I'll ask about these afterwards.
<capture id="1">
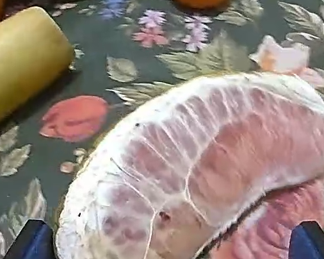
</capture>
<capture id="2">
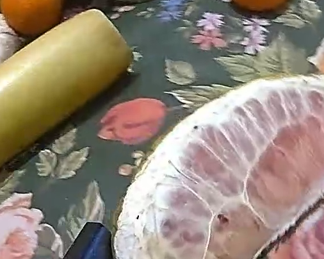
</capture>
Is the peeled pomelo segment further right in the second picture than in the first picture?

yes

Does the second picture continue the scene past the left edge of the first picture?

yes

